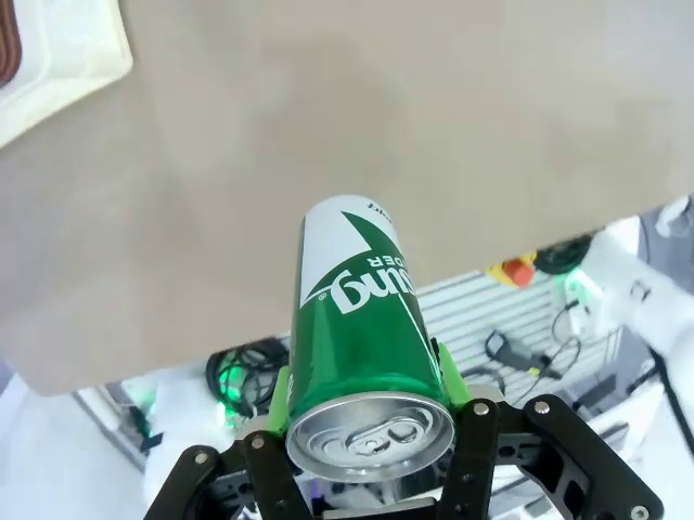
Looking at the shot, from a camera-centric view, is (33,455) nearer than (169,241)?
No

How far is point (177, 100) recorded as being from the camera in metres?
0.336

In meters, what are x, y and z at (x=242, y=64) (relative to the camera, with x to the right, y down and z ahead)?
(-0.101, -0.193, 0.332)

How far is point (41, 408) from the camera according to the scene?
113.8cm

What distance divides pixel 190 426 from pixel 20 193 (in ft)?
1.340

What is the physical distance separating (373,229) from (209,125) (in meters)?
0.265

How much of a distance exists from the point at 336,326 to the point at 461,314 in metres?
0.602

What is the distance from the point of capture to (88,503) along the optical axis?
1.113 metres

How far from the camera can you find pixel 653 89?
400 millimetres

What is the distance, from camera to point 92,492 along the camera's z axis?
1.183 meters

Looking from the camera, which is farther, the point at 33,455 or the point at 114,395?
the point at 114,395

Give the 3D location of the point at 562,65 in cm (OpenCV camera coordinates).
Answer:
(25.2, -23.8, 37.4)

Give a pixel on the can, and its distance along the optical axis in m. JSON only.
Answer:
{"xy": [356, 313], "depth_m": 0.123}

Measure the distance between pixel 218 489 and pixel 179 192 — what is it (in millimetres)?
346

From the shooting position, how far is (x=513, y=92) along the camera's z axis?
0.384m

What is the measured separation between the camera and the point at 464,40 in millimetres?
352

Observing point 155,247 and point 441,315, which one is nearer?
point 155,247

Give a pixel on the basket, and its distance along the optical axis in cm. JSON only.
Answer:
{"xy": [64, 53], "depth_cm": 18.7}

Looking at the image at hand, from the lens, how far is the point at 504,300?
2.242ft
